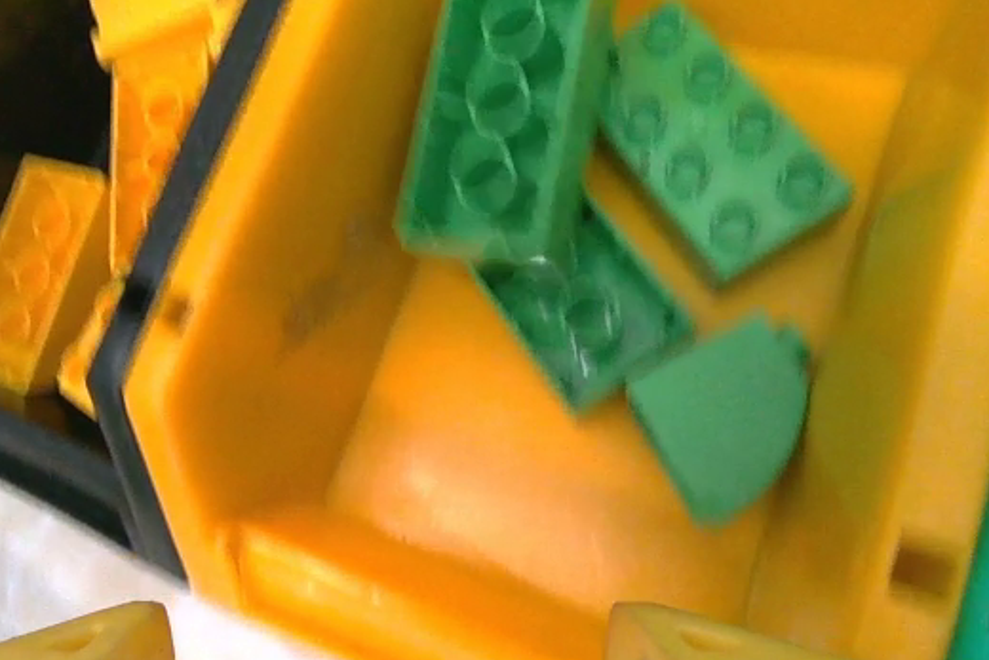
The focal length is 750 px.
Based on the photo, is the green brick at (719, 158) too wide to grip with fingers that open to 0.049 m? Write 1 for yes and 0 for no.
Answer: 0
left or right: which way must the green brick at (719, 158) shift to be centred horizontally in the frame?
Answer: Left.
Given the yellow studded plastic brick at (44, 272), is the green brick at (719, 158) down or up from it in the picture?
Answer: Up.
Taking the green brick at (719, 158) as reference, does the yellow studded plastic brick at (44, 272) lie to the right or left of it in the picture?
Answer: Left.
